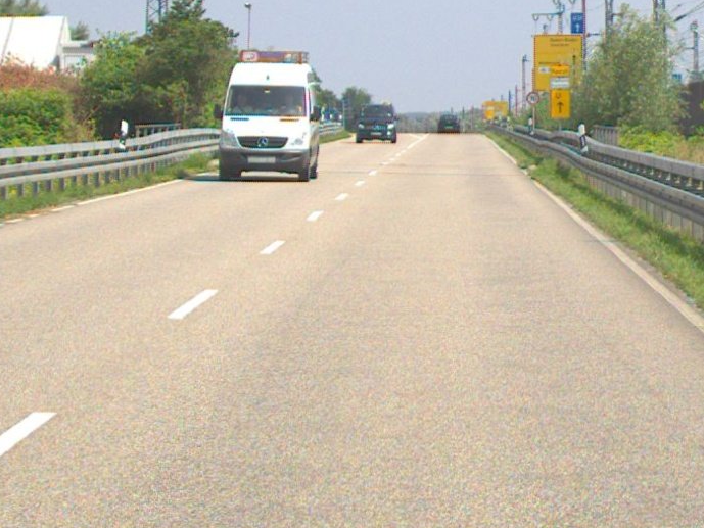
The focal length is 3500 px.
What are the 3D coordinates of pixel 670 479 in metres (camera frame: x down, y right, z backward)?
(0.89, 1.33, -14.58)

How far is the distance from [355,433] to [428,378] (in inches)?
135

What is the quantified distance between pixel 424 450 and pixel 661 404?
2.97 metres

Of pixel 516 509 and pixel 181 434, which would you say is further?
pixel 181 434

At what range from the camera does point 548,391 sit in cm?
1895

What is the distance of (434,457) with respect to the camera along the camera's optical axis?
15.3 m

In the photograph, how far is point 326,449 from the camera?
1575 centimetres

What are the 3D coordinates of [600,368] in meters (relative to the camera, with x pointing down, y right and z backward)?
(0.61, 1.47, -20.72)

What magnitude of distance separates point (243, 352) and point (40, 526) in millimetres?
9061

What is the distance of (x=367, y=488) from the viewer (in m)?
14.1

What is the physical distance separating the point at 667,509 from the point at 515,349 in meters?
8.92

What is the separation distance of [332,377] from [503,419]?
2858 mm

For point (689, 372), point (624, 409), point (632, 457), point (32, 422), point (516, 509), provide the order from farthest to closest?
point (689, 372), point (624, 409), point (32, 422), point (632, 457), point (516, 509)

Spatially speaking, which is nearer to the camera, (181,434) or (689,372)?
(181,434)

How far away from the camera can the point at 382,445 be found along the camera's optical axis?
15.9m

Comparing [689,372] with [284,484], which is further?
[689,372]

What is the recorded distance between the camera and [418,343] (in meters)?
22.8

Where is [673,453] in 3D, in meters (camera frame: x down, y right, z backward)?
(0.84, 1.43, -15.58)

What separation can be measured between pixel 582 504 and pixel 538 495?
16.7 inches

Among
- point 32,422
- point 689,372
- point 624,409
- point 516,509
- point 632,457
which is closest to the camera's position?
point 516,509

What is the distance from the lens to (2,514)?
13.0m

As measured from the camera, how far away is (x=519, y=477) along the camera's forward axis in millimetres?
14487

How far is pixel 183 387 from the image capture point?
1901cm
